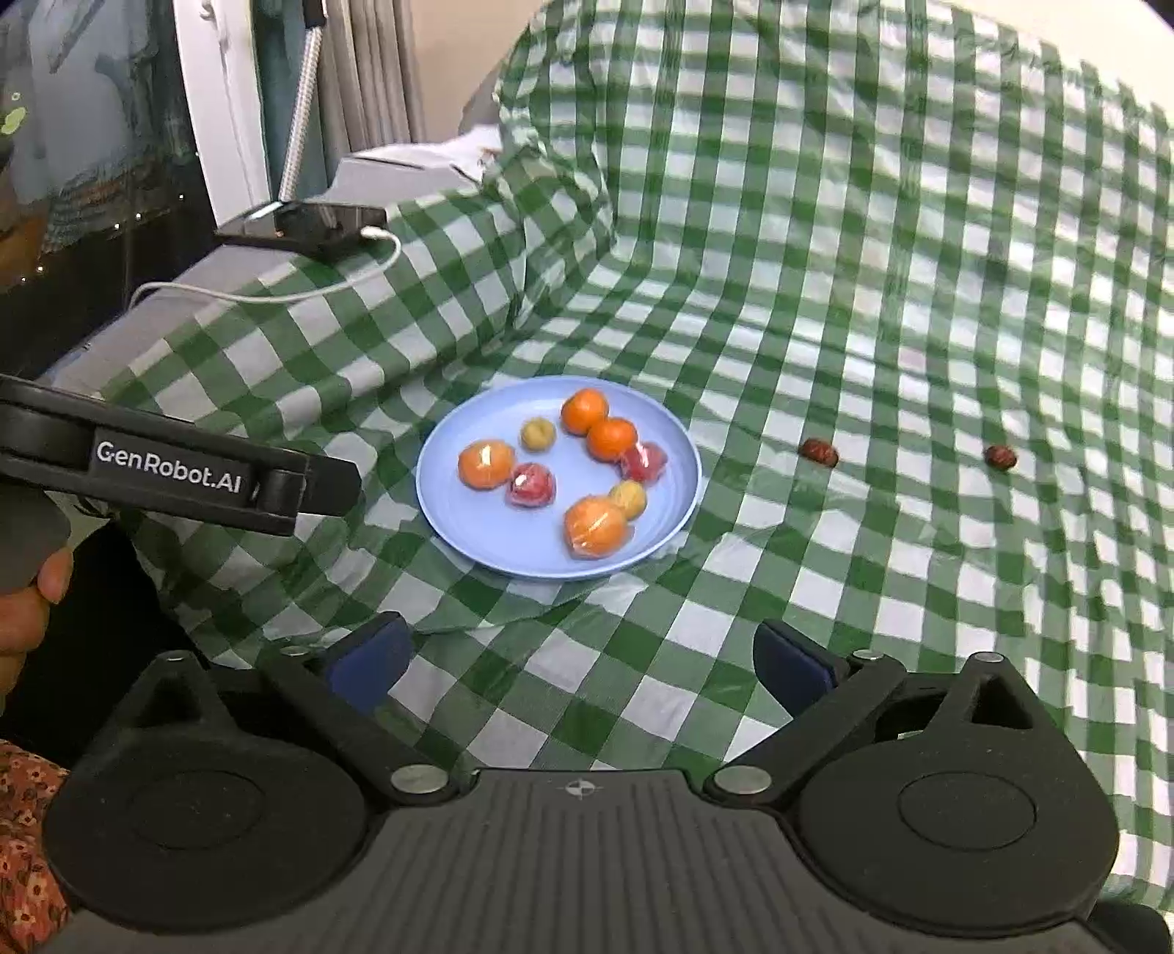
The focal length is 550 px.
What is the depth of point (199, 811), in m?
0.041
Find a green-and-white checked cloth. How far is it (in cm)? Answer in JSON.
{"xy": [886, 230], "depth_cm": 50.2}
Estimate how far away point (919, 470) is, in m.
0.404
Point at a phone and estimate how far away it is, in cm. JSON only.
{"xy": [315, 230], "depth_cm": 36.0}
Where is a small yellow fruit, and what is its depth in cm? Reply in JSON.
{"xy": [625, 494], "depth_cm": 36.2}
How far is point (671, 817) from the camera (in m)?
0.051
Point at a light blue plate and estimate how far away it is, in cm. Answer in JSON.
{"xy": [515, 541], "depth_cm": 35.8}
